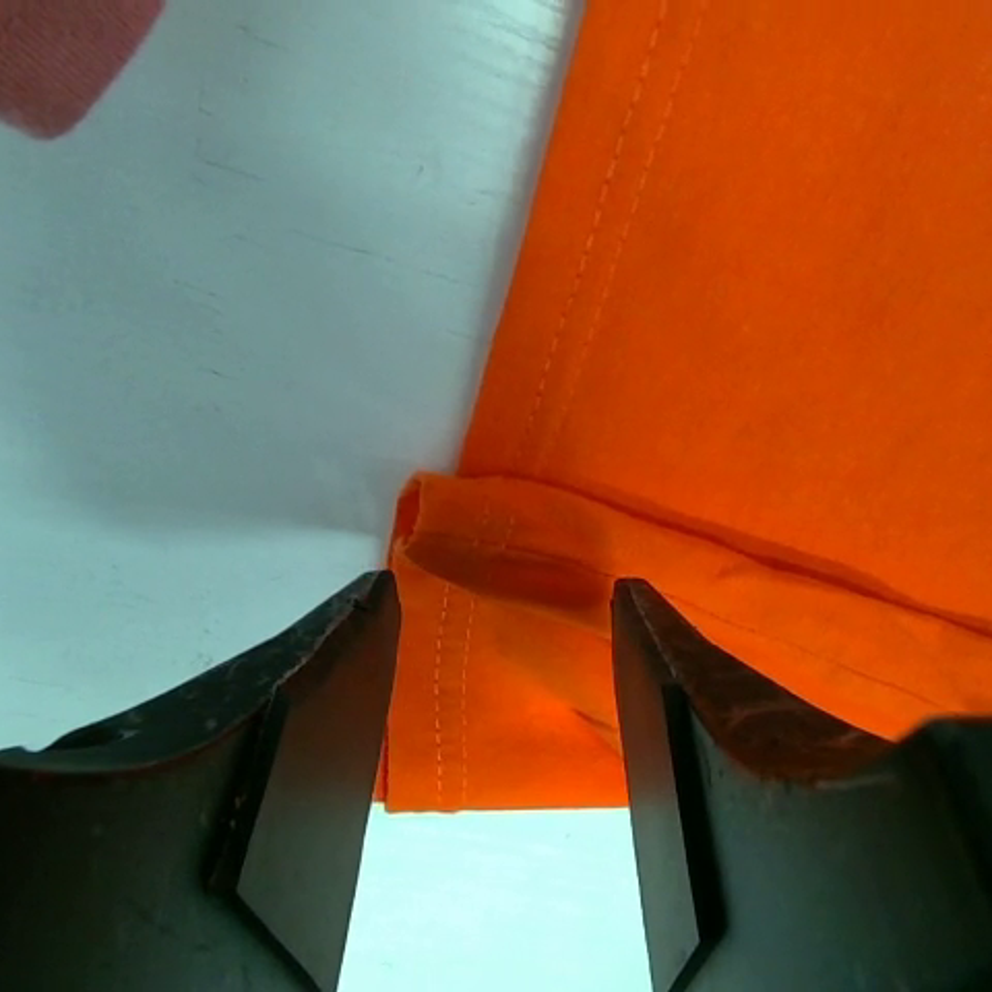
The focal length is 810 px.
To be in line with the fabric at x=34, y=63, the fingertips should slide 2 in left.
The distance from the fingertips to the orange cloth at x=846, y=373 is 3 in.
